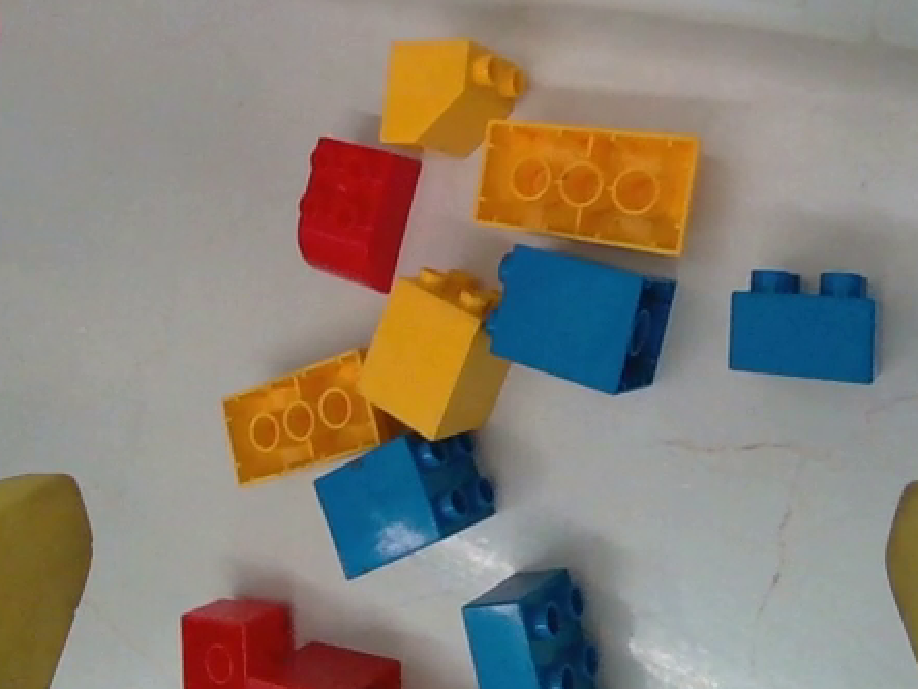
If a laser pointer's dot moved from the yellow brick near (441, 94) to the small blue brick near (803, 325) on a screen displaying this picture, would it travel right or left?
right
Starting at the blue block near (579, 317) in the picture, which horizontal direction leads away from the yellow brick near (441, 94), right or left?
right
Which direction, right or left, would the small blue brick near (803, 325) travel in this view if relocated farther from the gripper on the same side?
right
